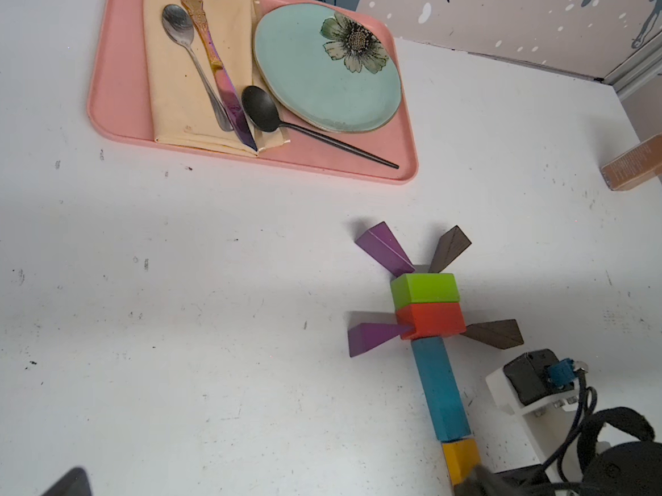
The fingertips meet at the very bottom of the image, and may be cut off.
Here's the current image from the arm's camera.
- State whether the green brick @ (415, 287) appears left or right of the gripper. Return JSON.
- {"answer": "right"}
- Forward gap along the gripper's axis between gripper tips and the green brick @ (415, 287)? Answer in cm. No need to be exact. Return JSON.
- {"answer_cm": 28}
